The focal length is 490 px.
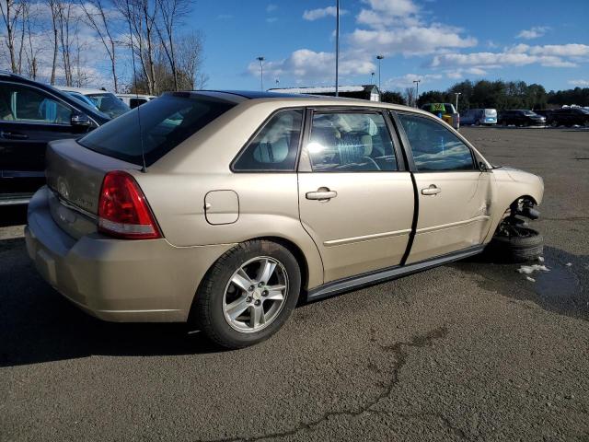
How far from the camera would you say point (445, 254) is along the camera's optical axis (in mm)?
4203

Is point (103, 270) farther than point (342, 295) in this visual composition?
No

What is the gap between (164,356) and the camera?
2984mm

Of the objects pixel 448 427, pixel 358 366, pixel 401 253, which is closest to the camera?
pixel 448 427

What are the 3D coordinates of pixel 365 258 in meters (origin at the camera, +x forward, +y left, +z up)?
(3.54, -0.52, -0.27)

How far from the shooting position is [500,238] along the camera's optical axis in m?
4.78

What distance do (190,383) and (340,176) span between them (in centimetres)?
162

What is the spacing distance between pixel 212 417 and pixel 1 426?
983 mm

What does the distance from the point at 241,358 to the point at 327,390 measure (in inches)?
23.3

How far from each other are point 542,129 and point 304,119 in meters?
41.6

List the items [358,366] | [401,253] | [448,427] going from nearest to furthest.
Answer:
[448,427] → [358,366] → [401,253]

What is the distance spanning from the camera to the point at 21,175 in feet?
18.2

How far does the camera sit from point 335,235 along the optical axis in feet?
10.8

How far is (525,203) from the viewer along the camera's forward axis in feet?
16.5

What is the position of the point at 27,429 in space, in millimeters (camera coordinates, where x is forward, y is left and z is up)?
(2297, 1259, -982)

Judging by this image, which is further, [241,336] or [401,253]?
[401,253]

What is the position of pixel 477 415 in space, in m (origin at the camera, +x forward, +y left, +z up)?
(2.51, -0.94, -1.00)

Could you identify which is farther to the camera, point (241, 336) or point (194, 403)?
point (241, 336)

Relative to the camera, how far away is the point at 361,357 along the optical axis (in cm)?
306

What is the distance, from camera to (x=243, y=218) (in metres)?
2.83

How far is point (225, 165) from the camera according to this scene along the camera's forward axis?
286 centimetres

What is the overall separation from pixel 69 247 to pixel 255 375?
1.29 metres

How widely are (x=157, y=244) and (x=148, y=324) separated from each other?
3.28 ft
